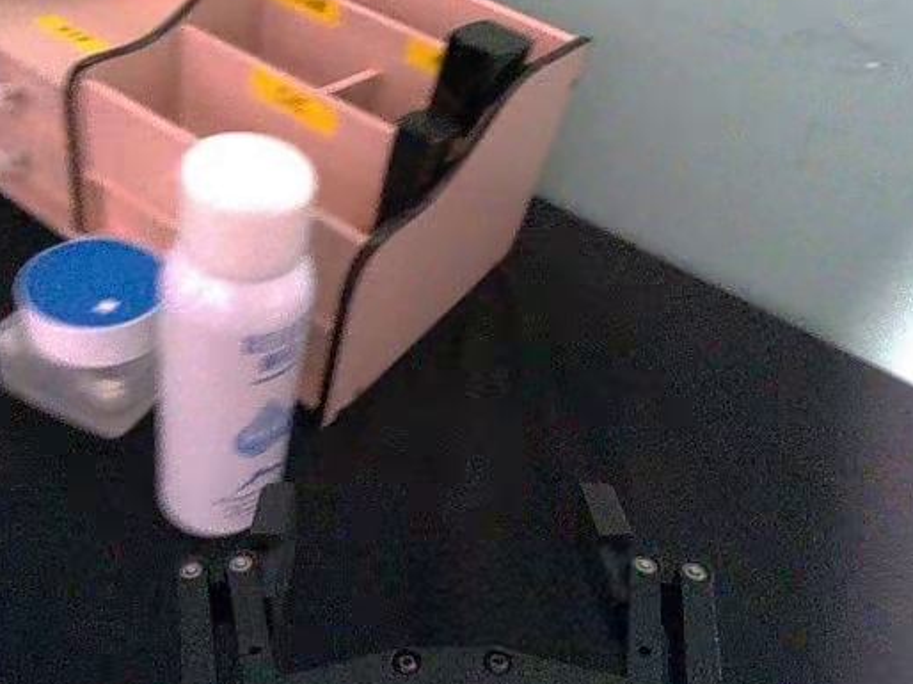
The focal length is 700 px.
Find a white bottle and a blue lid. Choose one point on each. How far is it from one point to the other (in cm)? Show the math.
White bottle: pixel (237, 279), depth ≈ 18.4 cm
Blue lid: pixel (95, 283), depth ≈ 26.3 cm
Gap across the image ≈ 7.3 cm
Depth gap = 26.3 − 18.4 = 7.9 cm
Distance = √(gap across the image² + depth gap²) = √(7.3² + 7.9²) = 10.8 cm
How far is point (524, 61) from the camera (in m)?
0.303
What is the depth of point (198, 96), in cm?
35.4
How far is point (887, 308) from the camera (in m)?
0.428
